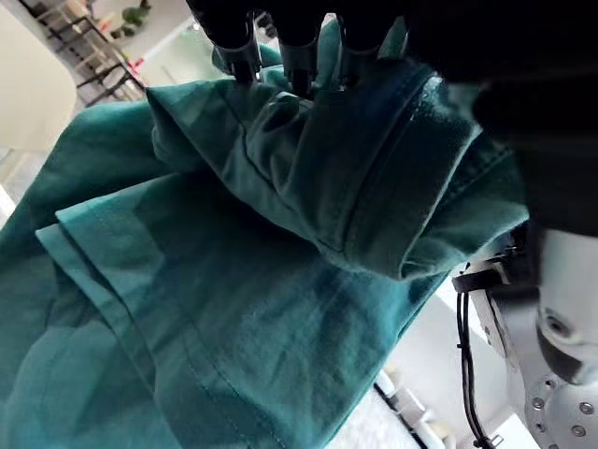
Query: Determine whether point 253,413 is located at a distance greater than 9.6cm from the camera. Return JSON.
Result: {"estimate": true}
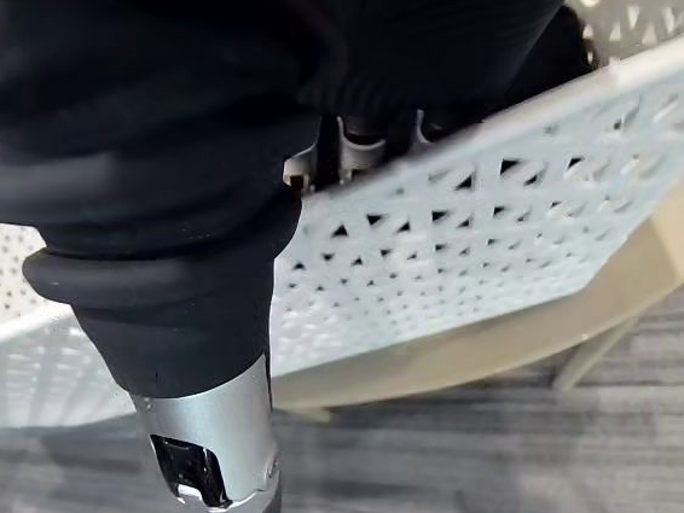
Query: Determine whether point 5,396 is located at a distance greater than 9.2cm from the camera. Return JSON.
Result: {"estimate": true}
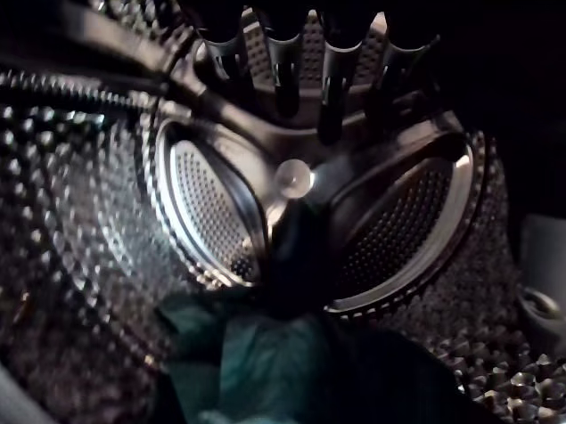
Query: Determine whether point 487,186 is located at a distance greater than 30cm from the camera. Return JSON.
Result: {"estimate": false}
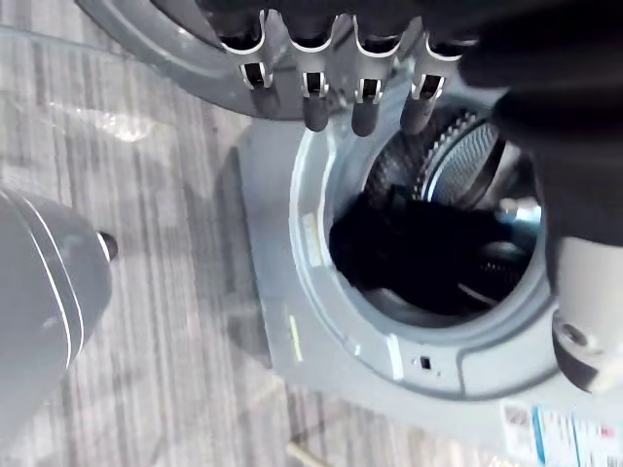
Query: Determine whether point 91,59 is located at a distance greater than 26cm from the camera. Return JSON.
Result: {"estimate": true}
